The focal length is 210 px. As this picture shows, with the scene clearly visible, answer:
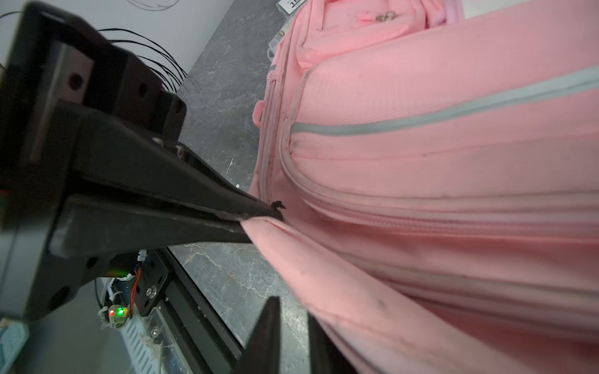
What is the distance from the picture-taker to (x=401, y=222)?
9.8cm

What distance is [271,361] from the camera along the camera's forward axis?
61 millimetres

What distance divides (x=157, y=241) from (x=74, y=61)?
0.066 meters

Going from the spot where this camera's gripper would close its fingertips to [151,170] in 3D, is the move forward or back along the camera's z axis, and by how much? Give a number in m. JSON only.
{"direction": "back", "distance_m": 0.019}

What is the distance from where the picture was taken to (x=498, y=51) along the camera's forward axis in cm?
11.2

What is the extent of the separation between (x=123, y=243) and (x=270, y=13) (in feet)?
1.753

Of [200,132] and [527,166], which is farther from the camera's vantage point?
[200,132]

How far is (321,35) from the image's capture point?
0.672ft

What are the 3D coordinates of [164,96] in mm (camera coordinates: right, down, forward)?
(-71, -46, 116)

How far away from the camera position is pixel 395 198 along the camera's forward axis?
3.95 inches

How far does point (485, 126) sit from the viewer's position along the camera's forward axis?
9.6 cm

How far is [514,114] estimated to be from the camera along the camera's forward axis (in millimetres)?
93

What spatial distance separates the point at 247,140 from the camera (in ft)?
1.133

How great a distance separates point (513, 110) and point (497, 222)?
50 millimetres

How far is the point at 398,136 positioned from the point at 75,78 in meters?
0.142

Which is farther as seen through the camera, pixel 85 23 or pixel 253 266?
pixel 253 266

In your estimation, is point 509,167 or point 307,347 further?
point 307,347

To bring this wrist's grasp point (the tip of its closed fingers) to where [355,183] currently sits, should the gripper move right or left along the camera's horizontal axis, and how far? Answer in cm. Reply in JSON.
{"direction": "right", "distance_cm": 3.5}

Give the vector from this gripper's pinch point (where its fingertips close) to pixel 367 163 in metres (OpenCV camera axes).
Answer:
(0.042, -0.062, 0.021)

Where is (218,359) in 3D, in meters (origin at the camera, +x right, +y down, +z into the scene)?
(-0.082, 0.182, 0.234)

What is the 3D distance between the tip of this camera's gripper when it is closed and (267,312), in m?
0.019

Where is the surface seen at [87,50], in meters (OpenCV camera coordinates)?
(-0.077, -0.048, 0.079)

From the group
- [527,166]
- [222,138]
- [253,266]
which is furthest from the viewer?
[222,138]

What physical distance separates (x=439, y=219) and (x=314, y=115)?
98mm

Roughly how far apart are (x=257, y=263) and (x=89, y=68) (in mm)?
221

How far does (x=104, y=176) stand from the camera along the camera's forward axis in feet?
0.228

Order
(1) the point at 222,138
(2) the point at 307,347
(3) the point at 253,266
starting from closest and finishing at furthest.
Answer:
(2) the point at 307,347
(3) the point at 253,266
(1) the point at 222,138
